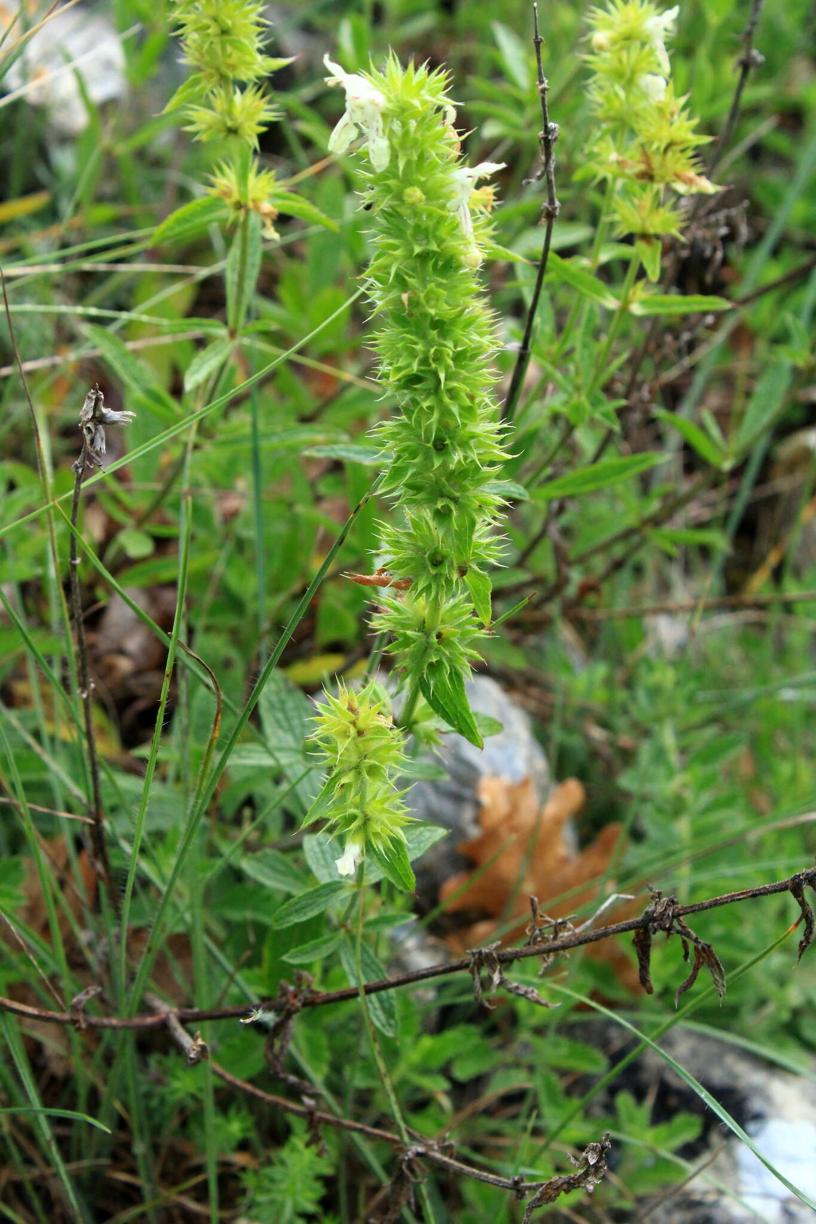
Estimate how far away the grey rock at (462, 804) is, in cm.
78.6
